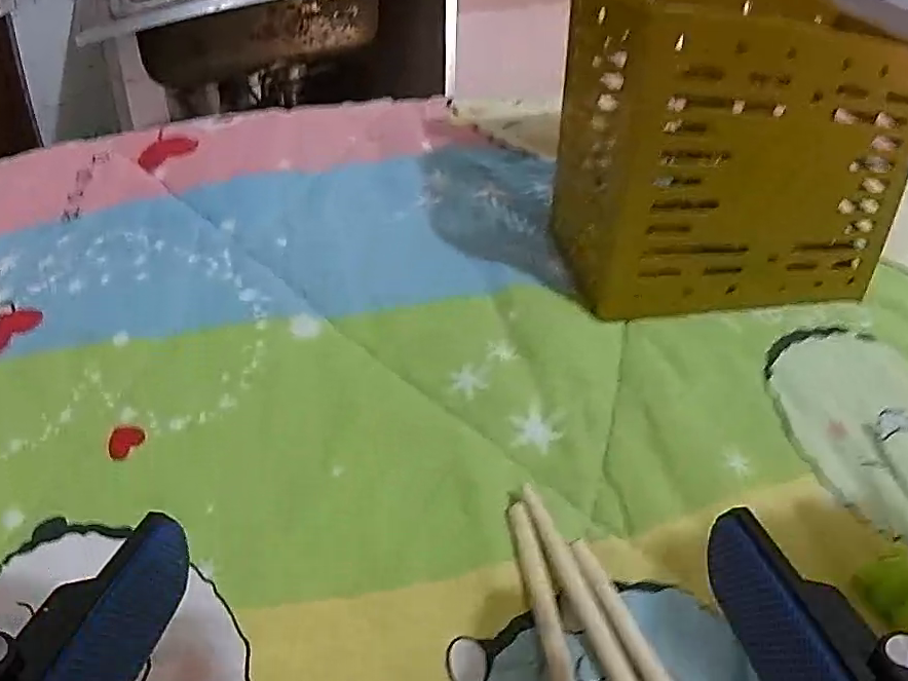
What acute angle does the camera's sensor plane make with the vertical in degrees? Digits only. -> 44
